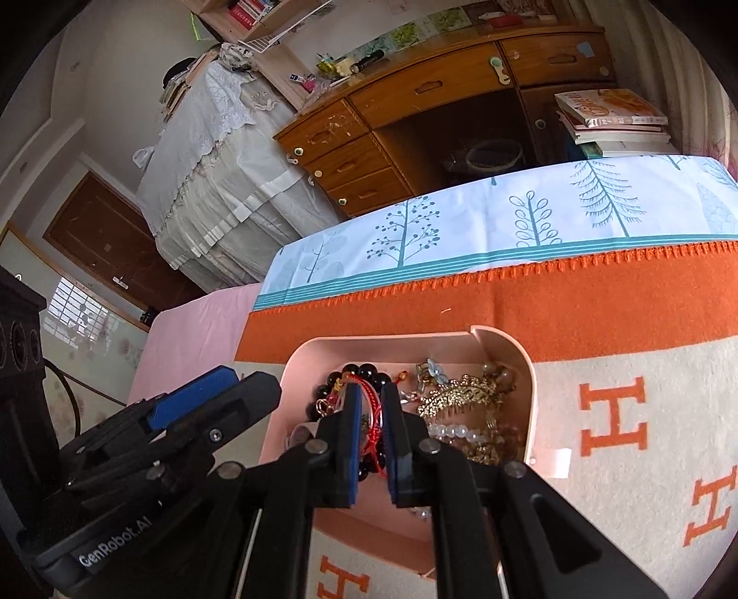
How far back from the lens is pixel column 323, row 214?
123.5 centimeters
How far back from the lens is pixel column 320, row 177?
101.9 centimeters
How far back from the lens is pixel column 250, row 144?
91.4 centimeters
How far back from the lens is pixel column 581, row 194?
18.0 centimeters
